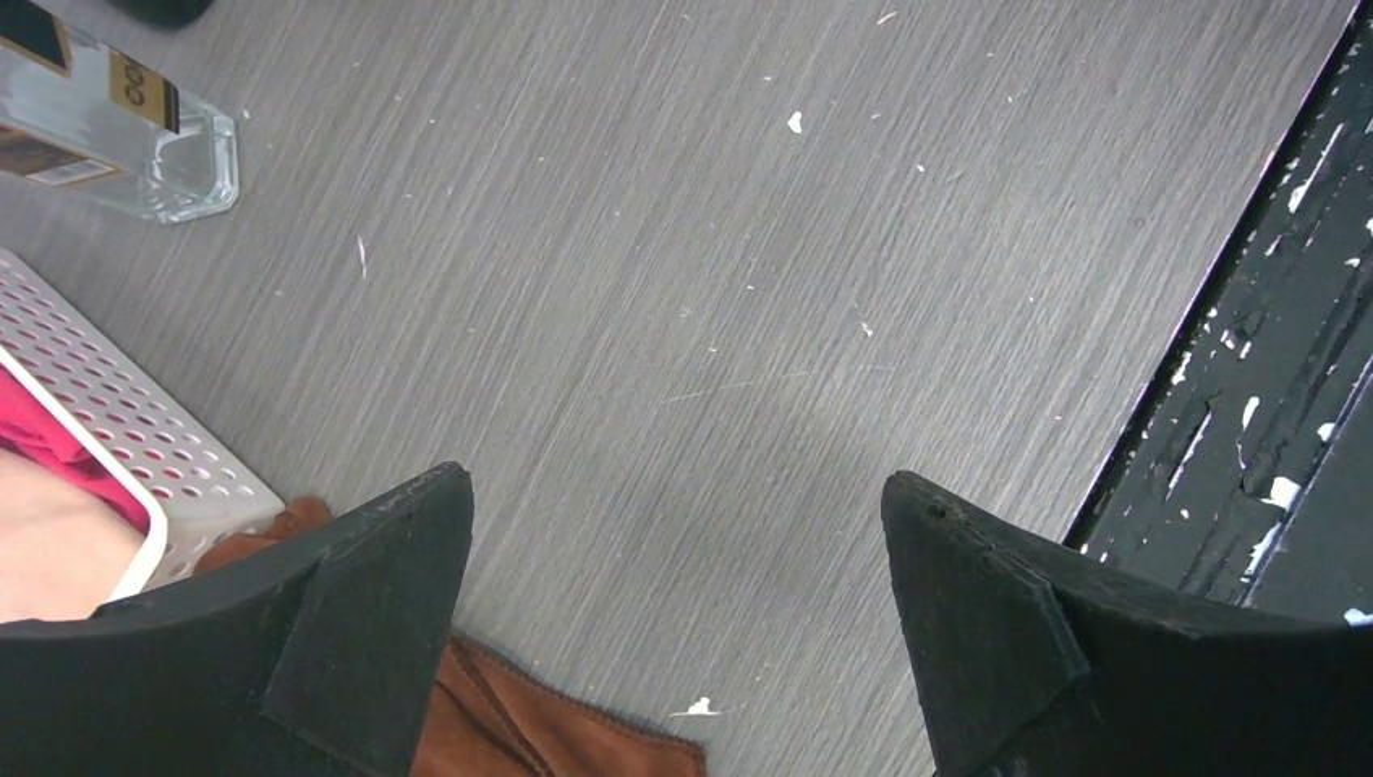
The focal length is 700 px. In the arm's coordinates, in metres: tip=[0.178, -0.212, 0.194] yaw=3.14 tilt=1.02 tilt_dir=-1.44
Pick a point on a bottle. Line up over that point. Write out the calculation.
Bottle: pixel (117, 138)
Spot straight below the gripper: (766, 481)
Error right in the picture ≈ -0.307 m
Error up in the picture ≈ 0.168 m
Picture right, in the arm's axes = (cos(yaw), sin(yaw)) = (cos(3.14), sin(3.14)) = (-1.000, 0.002)
Picture up, in the arm's axes = (-sin(yaw), cos(yaw)) = (-0.002, -1.000)
Move = error right × picture right + error up × picture up = -0.307 × (-1.000, 0.002) + 0.168 × (-0.002, -1.000) = (0.307, -0.169) m
Target = tip + move = (0.178, -0.212) + (0.307, -0.169) = (0.485, -0.381) m
Length of the move = √(0.307² + (-0.169)²) = 0.350 m
Already lined up (within 0.02 m)? 0.350 ≥ 0.02, so no
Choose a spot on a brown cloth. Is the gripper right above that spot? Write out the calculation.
Brown cloth: pixel (507, 727)
Spot straight below the gripper: (766, 481)
Error right in the picture ≈ -0.120 m
Error up in the picture ≈ -0.113 m
Picture right, in the arm's axes = (cos(yaw), sin(yaw)) = (cos(3.14), sin(3.14)) = (-1.000, 0.002)
Picture up, in the arm's axes = (-sin(yaw), cos(yaw)) = (-0.002, -1.000)
Move = error right × picture right + error up × picture up = -0.120 × (-1.000, 0.002) + (-0.113) × (-0.002, -1.000) = (0.120, 0.113) m
Target = tip + move = (0.178, -0.212) + (0.120, 0.113) = (0.298, -0.099) m
Length of the move = √(0.120² + 0.113²) = 0.165 m
Lined up (within 0.02 m)? 0.165 ≥ 0.02, so no
